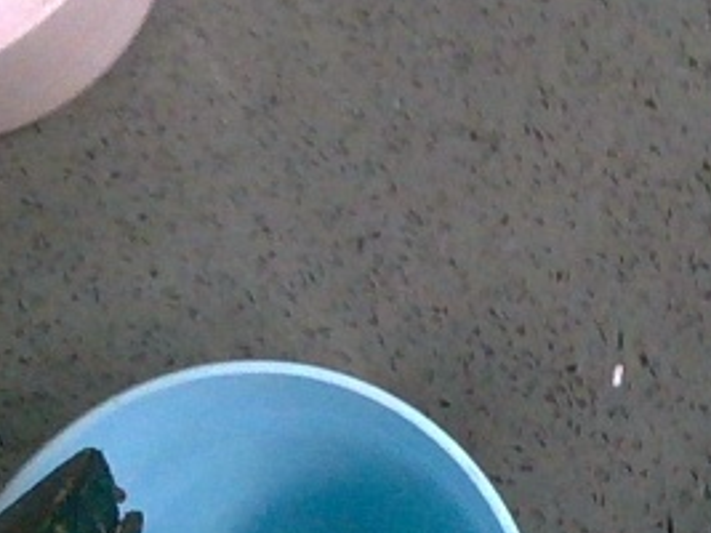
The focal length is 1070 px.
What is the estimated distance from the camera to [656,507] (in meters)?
0.210

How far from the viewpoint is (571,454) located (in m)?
0.216

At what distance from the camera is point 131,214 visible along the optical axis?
0.246 metres

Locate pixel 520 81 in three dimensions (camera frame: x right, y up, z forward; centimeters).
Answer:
(3.8, 4.3, 24.3)

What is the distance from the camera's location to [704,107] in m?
0.234

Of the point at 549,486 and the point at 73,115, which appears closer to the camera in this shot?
the point at 549,486

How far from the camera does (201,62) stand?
0.256 meters

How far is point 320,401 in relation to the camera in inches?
6.01

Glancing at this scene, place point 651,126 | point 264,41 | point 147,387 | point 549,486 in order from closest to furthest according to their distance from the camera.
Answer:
point 147,387 → point 549,486 → point 651,126 → point 264,41

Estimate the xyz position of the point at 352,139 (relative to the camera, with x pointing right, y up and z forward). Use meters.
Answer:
(0.000, 0.029, 0.244)

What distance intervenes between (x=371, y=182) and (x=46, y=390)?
8.4 centimetres

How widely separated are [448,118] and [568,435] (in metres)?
0.077

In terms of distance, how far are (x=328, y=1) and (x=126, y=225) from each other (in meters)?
0.072

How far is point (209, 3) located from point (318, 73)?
0.034m

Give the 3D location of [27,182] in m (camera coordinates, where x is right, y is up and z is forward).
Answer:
(-0.075, 0.020, 0.252)

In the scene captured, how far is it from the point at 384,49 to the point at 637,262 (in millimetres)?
78

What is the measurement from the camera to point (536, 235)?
231 mm

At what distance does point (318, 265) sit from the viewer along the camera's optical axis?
0.236m

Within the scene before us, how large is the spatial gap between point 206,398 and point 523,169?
0.111 m

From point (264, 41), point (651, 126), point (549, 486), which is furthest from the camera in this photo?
point (264, 41)

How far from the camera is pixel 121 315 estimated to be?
0.784ft

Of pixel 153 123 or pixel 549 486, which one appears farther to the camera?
pixel 153 123
